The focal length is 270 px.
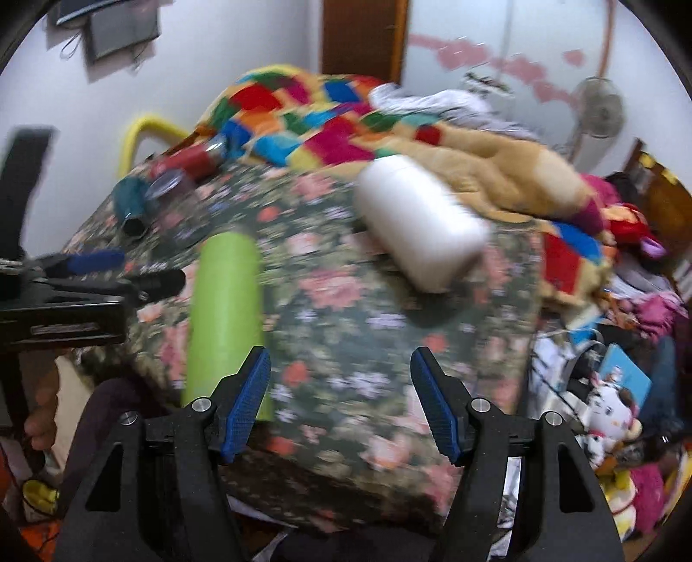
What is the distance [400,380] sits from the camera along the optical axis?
0.21m

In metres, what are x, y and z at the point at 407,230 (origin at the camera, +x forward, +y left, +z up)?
(0.223, -0.060, 0.048)

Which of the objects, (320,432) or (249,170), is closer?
(320,432)

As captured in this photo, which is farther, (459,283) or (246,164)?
(246,164)

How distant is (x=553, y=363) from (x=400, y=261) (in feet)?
1.33

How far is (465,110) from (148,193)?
84.3 centimetres

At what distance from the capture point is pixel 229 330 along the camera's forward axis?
0.18 m

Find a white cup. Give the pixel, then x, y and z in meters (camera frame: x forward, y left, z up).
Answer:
(420, 221), at (0.213, -0.069, 0.054)

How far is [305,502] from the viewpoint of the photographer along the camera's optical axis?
0.24 metres

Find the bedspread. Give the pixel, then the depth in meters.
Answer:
(346, 320), 0.243 meters

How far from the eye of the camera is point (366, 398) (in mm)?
204

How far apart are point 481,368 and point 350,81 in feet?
3.63

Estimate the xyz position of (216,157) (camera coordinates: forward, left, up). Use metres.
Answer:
(0.368, 0.197, 0.209)

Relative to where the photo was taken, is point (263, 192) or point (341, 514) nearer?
point (341, 514)

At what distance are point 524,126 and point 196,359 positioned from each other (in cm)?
227.9

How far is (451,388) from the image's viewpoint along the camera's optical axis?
0.09 metres

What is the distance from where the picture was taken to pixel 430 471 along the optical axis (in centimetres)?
16.7

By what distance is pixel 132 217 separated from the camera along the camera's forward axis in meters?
0.28

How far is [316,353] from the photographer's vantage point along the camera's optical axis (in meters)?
0.23
